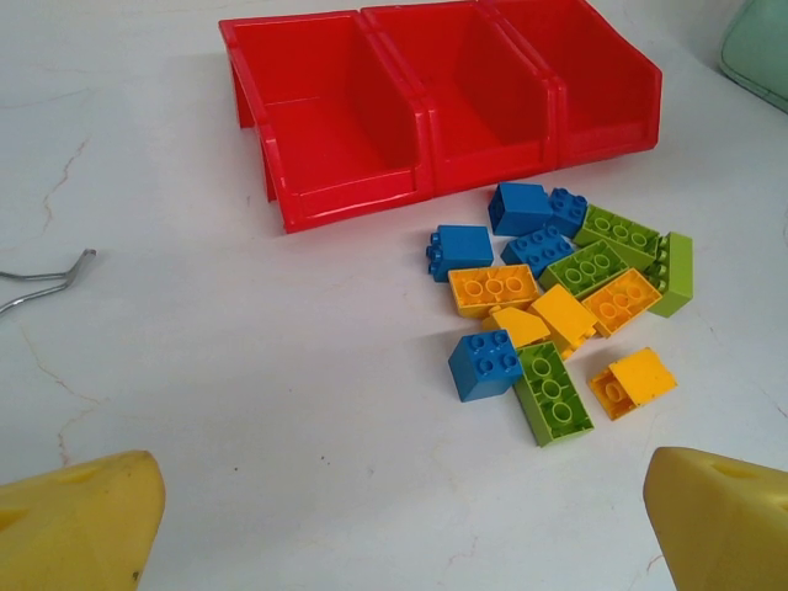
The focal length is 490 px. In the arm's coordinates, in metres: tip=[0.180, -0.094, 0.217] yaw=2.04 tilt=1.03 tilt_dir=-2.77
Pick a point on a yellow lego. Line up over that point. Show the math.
Yellow lego: pixel (635, 381)
Going straight down, the gripper lands at: (342, 561)
Offset right in the picture: about 0.186 m
Offset up in the picture: about 0.103 m
Picture right, in the arm's axes = (cos(yaw), sin(yaw)) = (cos(2.04), sin(2.04)) = (-0.452, 0.892)
Picture up, in the arm's axes = (-sin(yaw), cos(yaw)) = (-0.892, -0.452)
Move = offset right * picture right + offset up * picture up = 0.186 * (-0.452, 0.892) + 0.103 * (-0.892, -0.452) = (-0.176, 0.119) m
New position = tip + move = (0.180, -0.094) + (-0.176, 0.119) = (0.004, 0.025) m
Length of the move = sqrt((-0.176)^2 + 0.119^2) = 0.212 m
Lined up to begin with (within 0.02 m)? 0.212 >= 0.02, so no
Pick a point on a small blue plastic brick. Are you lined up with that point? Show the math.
Small blue plastic brick: pixel (485, 366)
Going straight down, the gripper lands at: (342, 561)
Offset right in the picture: about 0.080 m
Offset up in the picture: about 0.104 m
Picture right, in the arm's axes = (cos(yaw), sin(yaw)) = (cos(2.04), sin(2.04)) = (-0.452, 0.892)
Picture up, in the arm's axes = (-sin(yaw), cos(yaw)) = (-0.892, -0.452)
Move = offset right * picture right + offset up * picture up = 0.080 * (-0.452, 0.892) + 0.104 * (-0.892, -0.452) = (-0.129, 0.024) m
New position = tip + move = (0.180, -0.094) + (-0.129, 0.024) = (0.051, -0.070) m
Length of the move = sqrt((-0.129)^2 + 0.024^2) = 0.131 m
Lined up (within 0.02 m)? 0.131 >= 0.02, so no
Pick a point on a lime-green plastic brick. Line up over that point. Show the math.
Lime-green plastic brick: pixel (550, 403)
Going straight down, the gripper lands at: (342, 561)
Offset right in the picture: about 0.130 m
Offset up in the picture: about 0.091 m
Picture right, in the arm's axes = (cos(yaw), sin(yaw)) = (cos(2.04), sin(2.04)) = (-0.452, 0.892)
Picture up, in the arm's axes = (-sin(yaw), cos(yaw)) = (-0.892, -0.452)
Move = offset right * picture right + offset up * picture up = 0.130 * (-0.452, 0.892) + 0.091 * (-0.892, -0.452) = (-0.140, 0.075) m
New position = tip + move = (0.180, -0.094) + (-0.140, 0.075) = (0.040, -0.019) m
Length of the move = sqrt((-0.140)^2 + 0.075^2) = 0.159 m
Lined up to begin with (within 0.02 m)? 0.159 >= 0.02, so no
